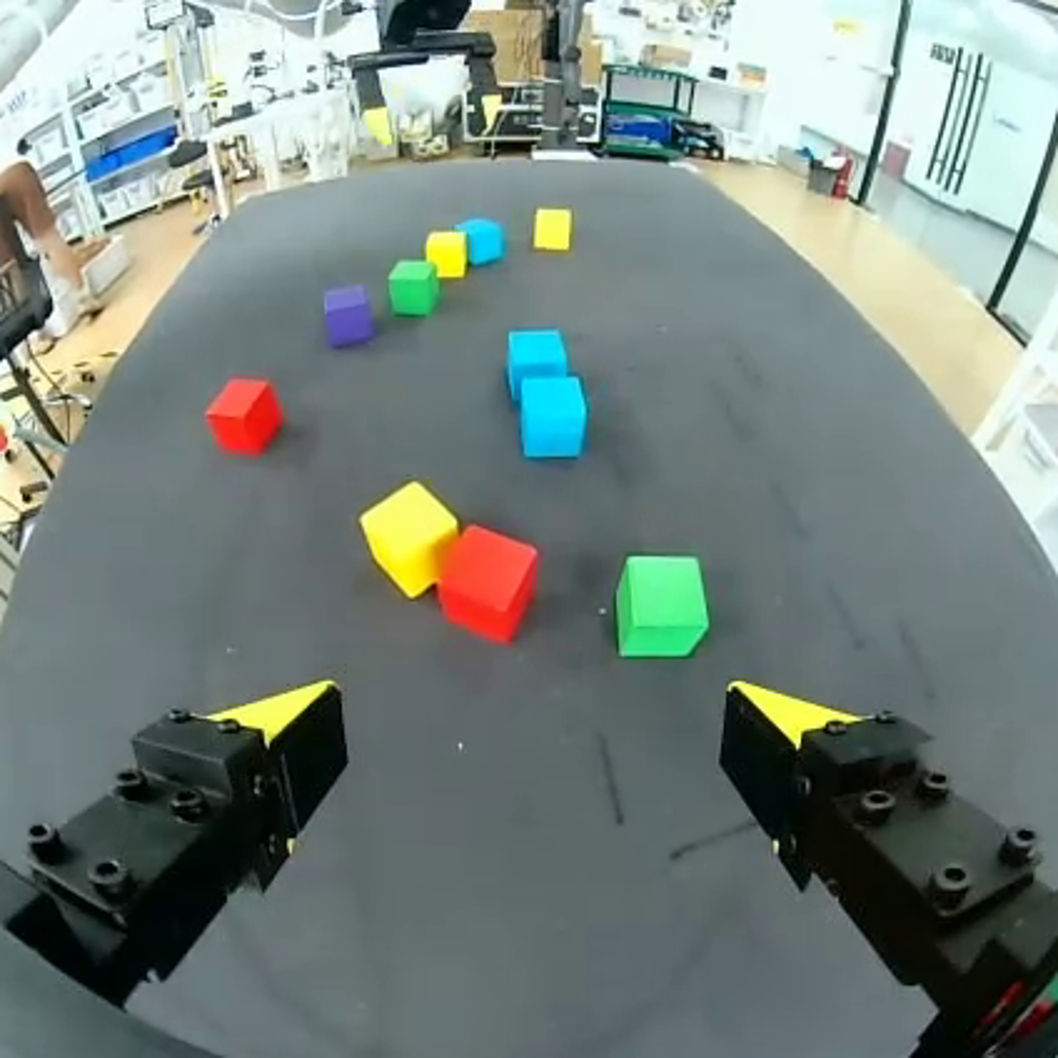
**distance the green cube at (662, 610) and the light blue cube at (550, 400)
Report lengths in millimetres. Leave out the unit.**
122

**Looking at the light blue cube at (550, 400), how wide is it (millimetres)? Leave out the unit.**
31

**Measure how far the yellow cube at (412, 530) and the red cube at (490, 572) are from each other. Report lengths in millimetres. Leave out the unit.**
37

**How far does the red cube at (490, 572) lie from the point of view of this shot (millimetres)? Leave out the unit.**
196

